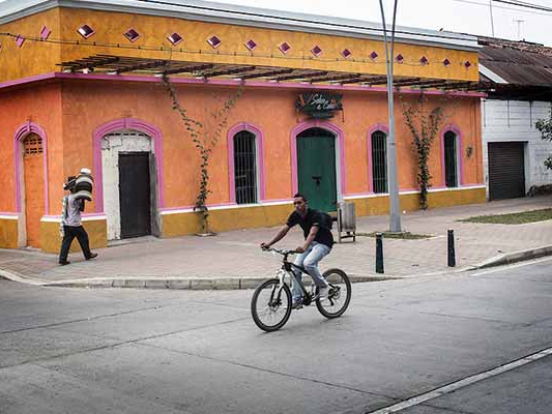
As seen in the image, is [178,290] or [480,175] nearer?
[178,290]

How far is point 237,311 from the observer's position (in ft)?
38.0

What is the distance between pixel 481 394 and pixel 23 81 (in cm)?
1570

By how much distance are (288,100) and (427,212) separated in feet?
21.4

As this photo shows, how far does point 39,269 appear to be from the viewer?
55.3ft

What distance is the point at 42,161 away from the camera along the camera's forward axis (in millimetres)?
20047

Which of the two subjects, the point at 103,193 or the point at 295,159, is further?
the point at 295,159

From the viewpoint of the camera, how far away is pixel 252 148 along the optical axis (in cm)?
2371

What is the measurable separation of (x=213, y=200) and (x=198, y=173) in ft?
2.90

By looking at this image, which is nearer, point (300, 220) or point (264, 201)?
point (300, 220)

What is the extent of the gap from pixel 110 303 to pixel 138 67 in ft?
27.2

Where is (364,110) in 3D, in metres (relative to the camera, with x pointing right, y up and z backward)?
(2.86, 3.14, -26.79)

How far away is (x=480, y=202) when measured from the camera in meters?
31.1

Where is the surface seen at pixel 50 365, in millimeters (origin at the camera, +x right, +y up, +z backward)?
(-2247, -1582, -8237)

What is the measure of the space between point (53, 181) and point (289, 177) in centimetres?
752

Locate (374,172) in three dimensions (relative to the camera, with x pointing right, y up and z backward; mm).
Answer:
(3255, 1148, -27287)

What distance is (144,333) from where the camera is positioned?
9.95m

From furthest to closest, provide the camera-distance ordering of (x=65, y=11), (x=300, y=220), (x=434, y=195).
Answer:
(x=434, y=195) > (x=65, y=11) > (x=300, y=220)

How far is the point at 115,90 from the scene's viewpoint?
66.6 ft

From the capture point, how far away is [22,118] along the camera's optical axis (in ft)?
67.3

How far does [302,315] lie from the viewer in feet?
36.3

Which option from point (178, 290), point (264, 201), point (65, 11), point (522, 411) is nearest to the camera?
point (522, 411)

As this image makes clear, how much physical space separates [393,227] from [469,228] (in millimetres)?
2563
